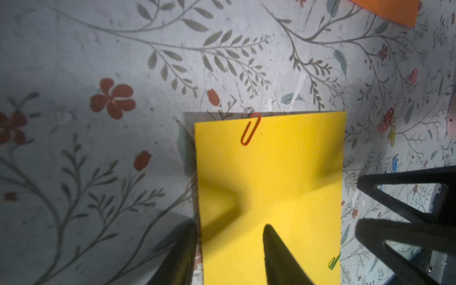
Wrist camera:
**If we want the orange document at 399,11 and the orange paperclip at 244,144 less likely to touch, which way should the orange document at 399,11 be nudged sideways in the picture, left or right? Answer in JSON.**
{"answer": "right"}

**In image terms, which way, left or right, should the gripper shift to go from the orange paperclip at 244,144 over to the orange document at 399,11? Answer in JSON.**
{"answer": "right"}

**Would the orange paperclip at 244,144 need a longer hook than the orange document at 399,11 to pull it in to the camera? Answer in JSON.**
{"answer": "no"}

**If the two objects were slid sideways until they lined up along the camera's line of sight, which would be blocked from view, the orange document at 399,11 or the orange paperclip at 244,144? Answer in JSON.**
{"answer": "the orange document"}

